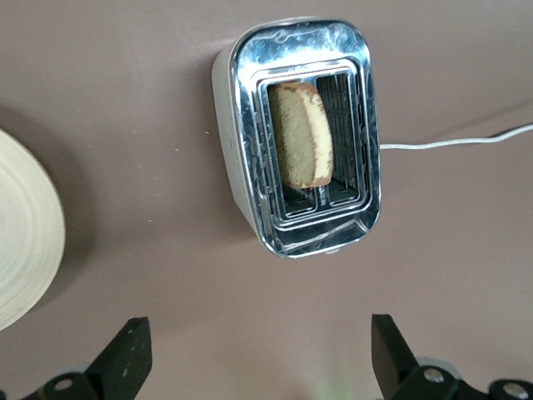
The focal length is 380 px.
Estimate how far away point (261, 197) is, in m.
0.391
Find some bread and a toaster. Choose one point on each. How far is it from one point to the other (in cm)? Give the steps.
Bread: pixel (301, 136), depth ≈ 35.6 cm
Toaster: pixel (298, 44), depth ≈ 36.1 cm
Offset across the image ≈ 9.0 cm
Depth offset = 36.1 - 35.6 = 0.5 cm
Straight-line distance = √(offset across the image² + depth offset²) = √(9.0² + 0.5²) = 9.0 cm
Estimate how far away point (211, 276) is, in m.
0.587
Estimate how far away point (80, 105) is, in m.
0.479
